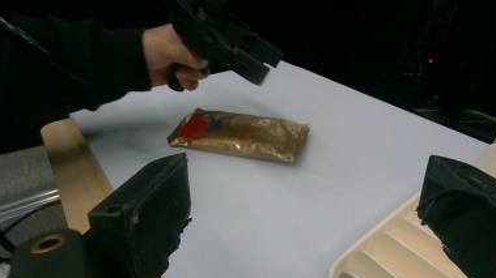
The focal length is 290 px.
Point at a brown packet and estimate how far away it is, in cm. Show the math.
Location: (227, 133)
Edges: (179, 126), (304, 143)
Size in the image = sqrt((304 - 179)^2 + (143 - 126)^2) = 126 px
Real size ≈ 19.1 cm
Distance = focal length * real size / size in the image = 290 * 19.1 / 126 = 44.0 cm
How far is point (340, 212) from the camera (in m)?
0.323
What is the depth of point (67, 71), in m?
0.330
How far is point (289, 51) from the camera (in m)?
1.471
